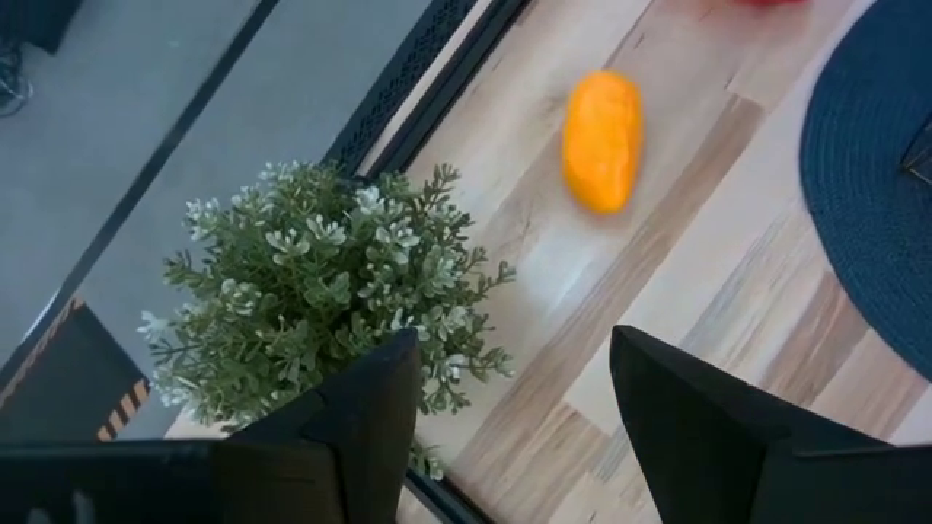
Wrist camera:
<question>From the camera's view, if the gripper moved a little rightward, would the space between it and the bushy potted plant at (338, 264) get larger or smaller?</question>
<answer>Larger</answer>
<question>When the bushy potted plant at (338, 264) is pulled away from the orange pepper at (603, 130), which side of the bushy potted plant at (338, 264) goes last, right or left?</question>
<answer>Right</answer>
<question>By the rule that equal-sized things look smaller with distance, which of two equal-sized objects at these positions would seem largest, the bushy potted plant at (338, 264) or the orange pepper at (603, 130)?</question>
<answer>The bushy potted plant</answer>
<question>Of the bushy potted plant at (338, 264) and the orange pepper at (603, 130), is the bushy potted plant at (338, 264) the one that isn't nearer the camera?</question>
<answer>No</answer>
